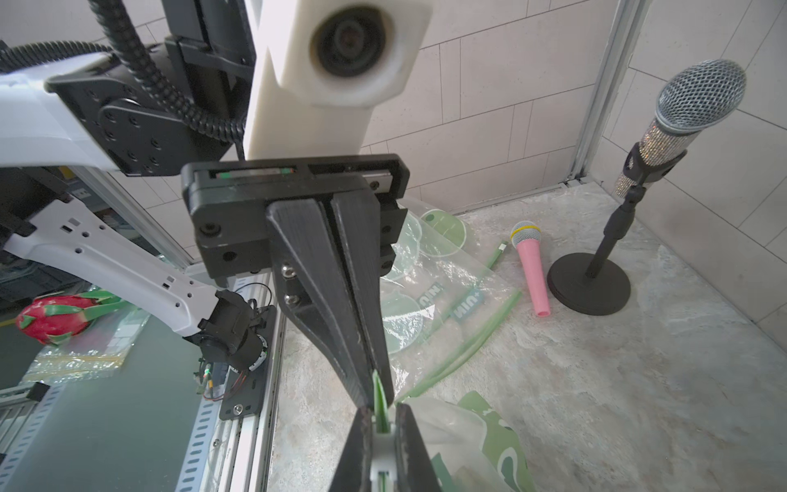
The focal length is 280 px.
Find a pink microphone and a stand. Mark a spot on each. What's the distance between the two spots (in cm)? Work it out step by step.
Pink microphone: pixel (529, 263), depth ≈ 48.7 cm
Stand: pixel (590, 285), depth ≈ 45.8 cm
Difference in the image plane ≈ 9.1 cm
Depth difference = 48.7 − 45.8 = 2.9 cm
Distance = √(difference in the image plane² + depth difference²) = √(9.1² + 2.9²) = 9.6 cm
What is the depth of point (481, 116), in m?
0.588
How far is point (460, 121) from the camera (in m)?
0.592
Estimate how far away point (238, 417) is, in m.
0.454
